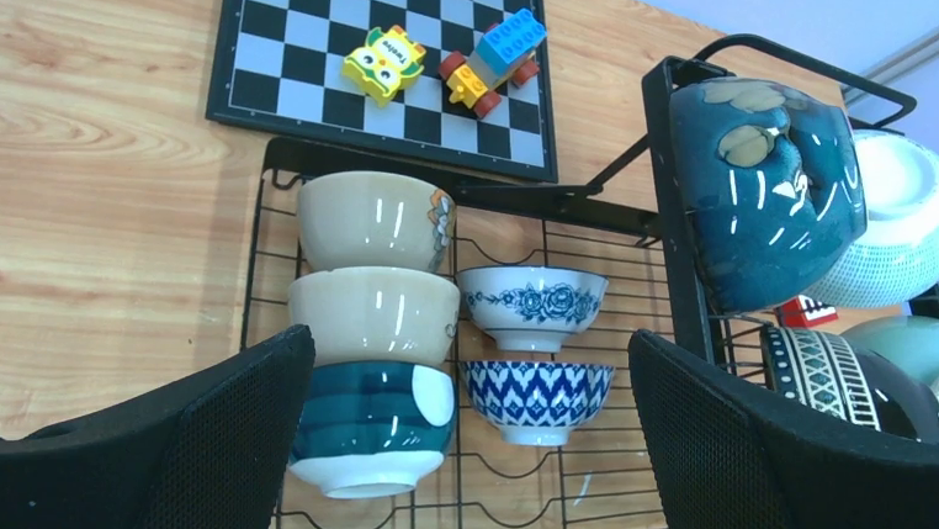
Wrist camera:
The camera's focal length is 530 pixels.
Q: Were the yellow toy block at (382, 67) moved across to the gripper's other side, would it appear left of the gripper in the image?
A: no
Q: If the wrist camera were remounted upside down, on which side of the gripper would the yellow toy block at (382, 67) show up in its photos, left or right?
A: right
